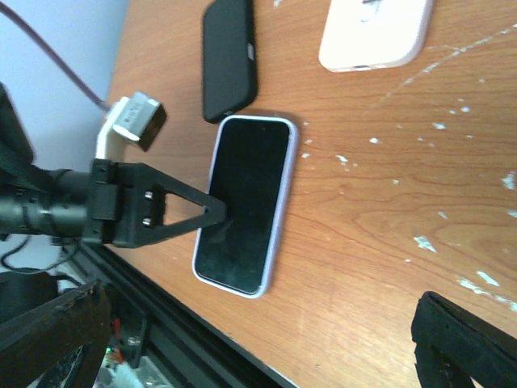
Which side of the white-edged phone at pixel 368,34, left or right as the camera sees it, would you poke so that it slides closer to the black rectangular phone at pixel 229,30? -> right
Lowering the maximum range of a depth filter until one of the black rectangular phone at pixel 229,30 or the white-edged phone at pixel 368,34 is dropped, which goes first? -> the black rectangular phone
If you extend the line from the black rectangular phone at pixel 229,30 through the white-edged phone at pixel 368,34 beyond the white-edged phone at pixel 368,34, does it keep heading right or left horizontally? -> right
